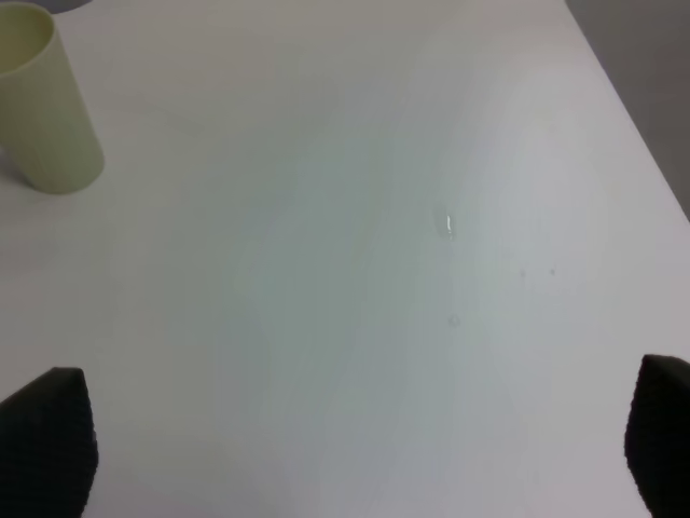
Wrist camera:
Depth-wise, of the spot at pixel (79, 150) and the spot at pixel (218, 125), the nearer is the spot at pixel (79, 150).
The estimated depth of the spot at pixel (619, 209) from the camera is 0.496 m.
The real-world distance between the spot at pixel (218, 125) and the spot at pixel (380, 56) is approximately 0.173 m.
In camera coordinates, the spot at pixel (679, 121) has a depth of 0.802 m.
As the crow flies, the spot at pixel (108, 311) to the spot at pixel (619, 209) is 0.381 m.
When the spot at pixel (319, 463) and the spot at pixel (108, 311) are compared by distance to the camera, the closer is the spot at pixel (319, 463).
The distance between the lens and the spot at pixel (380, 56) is 0.623 m.
